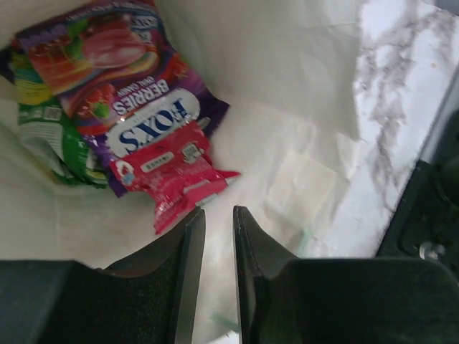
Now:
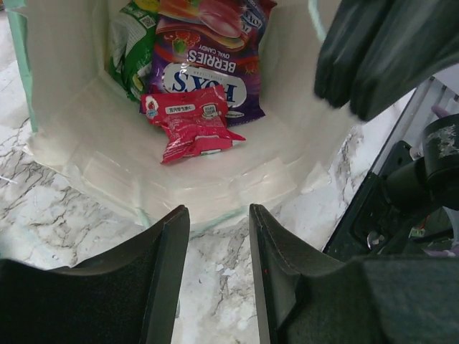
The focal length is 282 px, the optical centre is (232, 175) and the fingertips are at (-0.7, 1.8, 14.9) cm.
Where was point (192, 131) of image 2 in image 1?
[177, 186]
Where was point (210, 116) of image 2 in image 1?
[193, 158]
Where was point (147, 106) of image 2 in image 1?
[120, 172]
